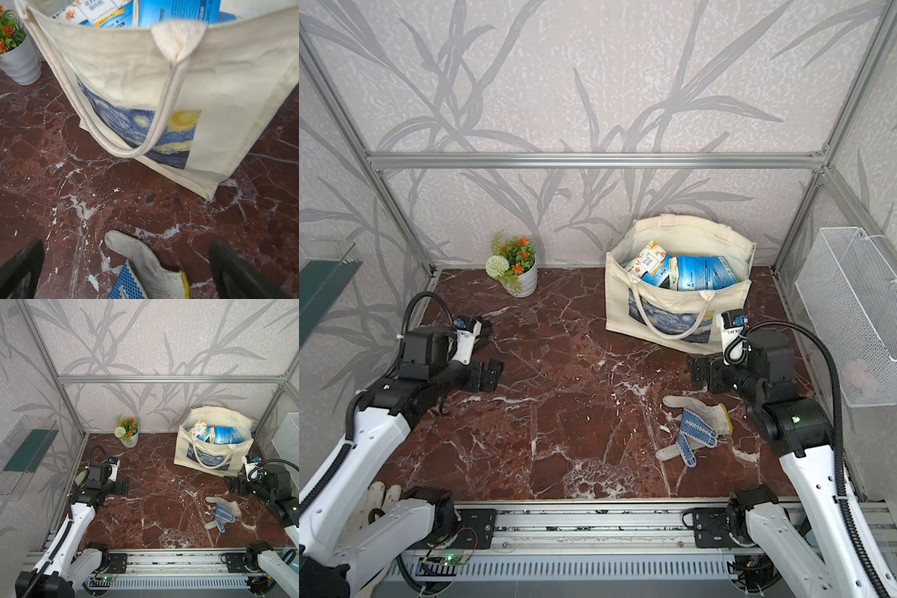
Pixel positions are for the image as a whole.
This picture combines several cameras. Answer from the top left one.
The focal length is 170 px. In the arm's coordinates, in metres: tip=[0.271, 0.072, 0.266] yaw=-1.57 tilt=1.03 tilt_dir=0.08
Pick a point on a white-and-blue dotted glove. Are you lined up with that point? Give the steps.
White-and-blue dotted glove: pixel (144, 269)
Spot straight below the gripper: (142, 257)
Gap right in the image ≈ 0.003 m
Gap up in the image ≈ -0.016 m
Image right, in the arm's axes = (cos(yaw), sin(yaw)) = (cos(-1.57), sin(-1.57)) = (0.001, -1.000)
Image up, in the arm's axes = (-sin(yaw), cos(yaw)) = (1.000, 0.001)
Move = gap right × image right + gap up × image up = 0.003 × (0.001, -1.000) + (-0.016) × (1.000, 0.001) = (-0.016, -0.003) m
Target = tip + move = (0.271, 0.072) + (-0.016, -0.003) = (0.255, 0.069) m
Distance to move = √((-0.016)² + (-0.003)²) = 0.016 m
Lined up (within 0.02 m)? 0.016 < 0.02, so yes
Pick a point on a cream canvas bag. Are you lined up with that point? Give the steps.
Cream canvas bag: pixel (214, 85)
Spot straight below the gripper: (142, 257)
Gap right in the image ≈ 0.082 m
Gap up in the image ≈ 0.124 m
Image right, in the arm's axes = (cos(yaw), sin(yaw)) = (cos(-1.57), sin(-1.57)) = (0.001, -1.000)
Image up, in the arm's axes = (-sin(yaw), cos(yaw)) = (1.000, 0.001)
Move = gap right × image right + gap up × image up = 0.082 × (0.001, -1.000) + 0.124 × (1.000, 0.001) = (0.124, -0.082) m
Target = tip + move = (0.271, 0.072) + (0.124, -0.082) = (0.395, -0.010) m
Distance to move = √(0.124² + (-0.082)²) = 0.149 m
Lined up (within 0.02 m)? 0.149 ≥ 0.02, so no
